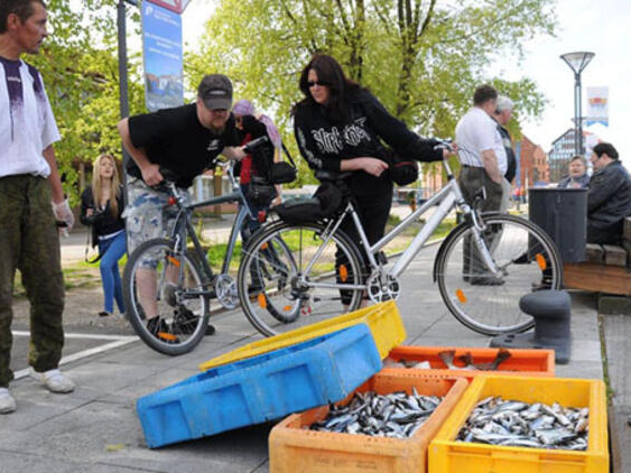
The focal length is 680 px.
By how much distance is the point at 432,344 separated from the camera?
4.59m

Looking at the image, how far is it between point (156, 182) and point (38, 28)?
1354 mm

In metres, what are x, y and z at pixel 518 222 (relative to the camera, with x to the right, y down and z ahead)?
(1.36, -0.09, 4.56)

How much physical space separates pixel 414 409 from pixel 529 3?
21.7m

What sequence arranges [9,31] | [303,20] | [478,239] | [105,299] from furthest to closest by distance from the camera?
[303,20], [105,299], [478,239], [9,31]

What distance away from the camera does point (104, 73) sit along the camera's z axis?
62.2ft

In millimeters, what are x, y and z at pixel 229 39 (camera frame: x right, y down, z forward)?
(-2451, -5591, 19497)

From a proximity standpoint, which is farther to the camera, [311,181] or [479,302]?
[311,181]

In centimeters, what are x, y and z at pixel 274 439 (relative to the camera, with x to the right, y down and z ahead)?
(-15, 74, 248)

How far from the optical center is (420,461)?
2.25m

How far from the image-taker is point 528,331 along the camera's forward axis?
4.79m

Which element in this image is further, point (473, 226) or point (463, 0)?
point (463, 0)

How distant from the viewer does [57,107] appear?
8613mm

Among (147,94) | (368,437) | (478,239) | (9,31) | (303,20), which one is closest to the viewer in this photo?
(368,437)

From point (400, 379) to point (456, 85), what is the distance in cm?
1963

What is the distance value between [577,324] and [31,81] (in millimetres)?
4227

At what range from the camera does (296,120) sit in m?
4.94

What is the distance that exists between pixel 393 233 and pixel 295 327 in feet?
3.22

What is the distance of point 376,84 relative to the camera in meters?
19.7

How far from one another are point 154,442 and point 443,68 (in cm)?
1983

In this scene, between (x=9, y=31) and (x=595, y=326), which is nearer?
(x=9, y=31)

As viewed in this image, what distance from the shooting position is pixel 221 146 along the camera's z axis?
4.95 m

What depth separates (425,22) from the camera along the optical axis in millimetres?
21865
